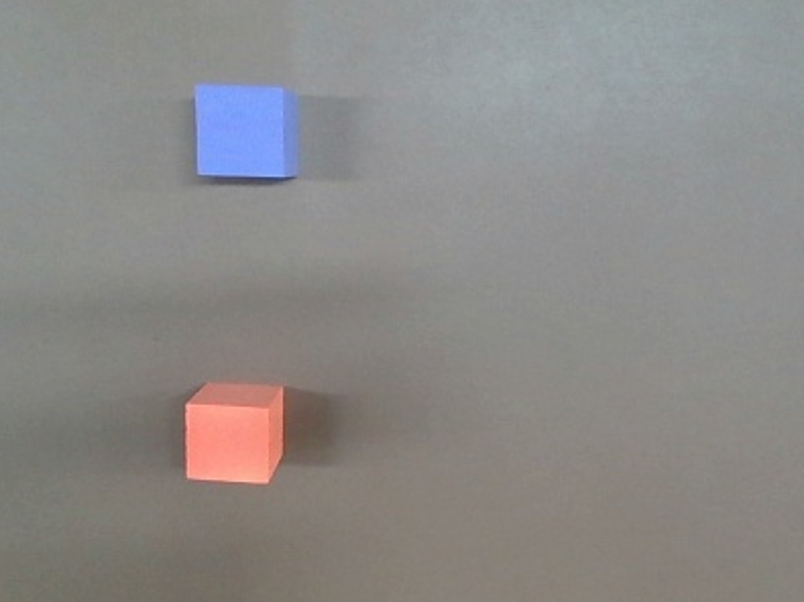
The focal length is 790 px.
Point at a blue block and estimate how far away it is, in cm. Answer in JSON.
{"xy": [245, 121], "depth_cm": 53.0}
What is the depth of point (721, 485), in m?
0.670
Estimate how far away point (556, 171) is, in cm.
60.4
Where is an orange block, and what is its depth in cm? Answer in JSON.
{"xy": [231, 417], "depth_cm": 58.3}
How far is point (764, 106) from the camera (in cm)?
59.5
